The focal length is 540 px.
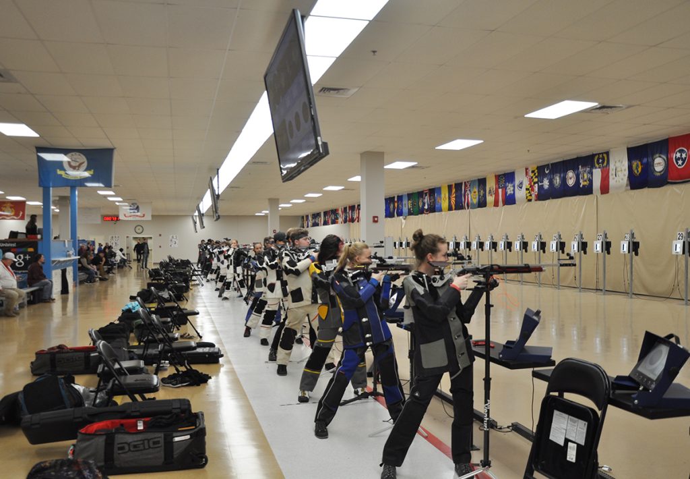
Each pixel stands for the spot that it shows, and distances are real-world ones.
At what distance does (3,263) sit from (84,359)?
660 centimetres

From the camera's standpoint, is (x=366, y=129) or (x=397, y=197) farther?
(x=397, y=197)

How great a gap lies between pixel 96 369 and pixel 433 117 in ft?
21.9

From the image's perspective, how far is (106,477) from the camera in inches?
81.3

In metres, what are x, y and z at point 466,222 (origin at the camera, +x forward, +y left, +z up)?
(19.64, -4.47, 0.61)

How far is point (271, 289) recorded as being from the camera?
7.15 metres

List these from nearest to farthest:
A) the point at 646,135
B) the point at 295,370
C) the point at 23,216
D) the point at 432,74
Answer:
1. the point at 295,370
2. the point at 432,74
3. the point at 646,135
4. the point at 23,216

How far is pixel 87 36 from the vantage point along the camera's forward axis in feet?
18.4

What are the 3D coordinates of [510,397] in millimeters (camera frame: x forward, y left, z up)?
(4719, -1459, -1394)

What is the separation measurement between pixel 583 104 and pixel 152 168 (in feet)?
38.2

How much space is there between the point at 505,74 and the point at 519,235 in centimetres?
1058

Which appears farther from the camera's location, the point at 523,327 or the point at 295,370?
the point at 295,370

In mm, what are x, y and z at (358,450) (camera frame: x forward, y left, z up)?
(3598, -93, -1416)

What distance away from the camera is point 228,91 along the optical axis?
764 centimetres

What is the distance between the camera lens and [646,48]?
6.21 meters

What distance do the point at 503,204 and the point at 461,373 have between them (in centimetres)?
1545

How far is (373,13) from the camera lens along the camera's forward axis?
5.11m

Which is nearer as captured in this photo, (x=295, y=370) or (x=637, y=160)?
(x=295, y=370)

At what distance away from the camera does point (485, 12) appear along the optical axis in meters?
5.19

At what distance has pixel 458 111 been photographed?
9.09 metres

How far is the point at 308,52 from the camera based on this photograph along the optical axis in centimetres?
618

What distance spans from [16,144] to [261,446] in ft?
35.6

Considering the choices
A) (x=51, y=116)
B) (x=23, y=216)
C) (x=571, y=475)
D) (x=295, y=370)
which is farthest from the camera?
(x=23, y=216)
